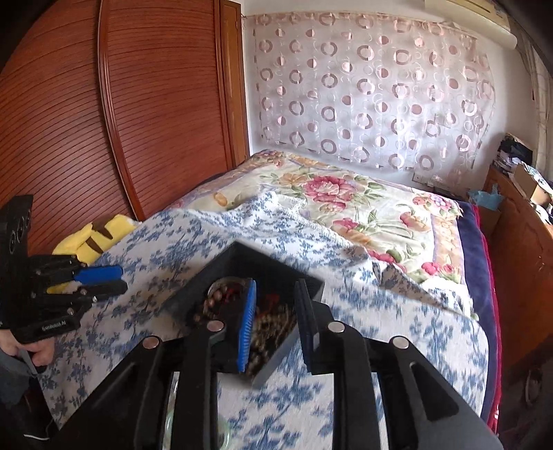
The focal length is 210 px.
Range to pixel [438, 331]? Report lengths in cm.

19.8 centimeters

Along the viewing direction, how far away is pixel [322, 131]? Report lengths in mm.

1810 millimeters

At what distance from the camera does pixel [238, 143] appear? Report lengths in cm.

208.4 centimeters

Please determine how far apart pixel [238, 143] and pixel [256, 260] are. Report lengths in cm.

210.5 centimeters

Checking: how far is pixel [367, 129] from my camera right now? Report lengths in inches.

62.7 inches

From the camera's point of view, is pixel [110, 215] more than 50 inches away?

no

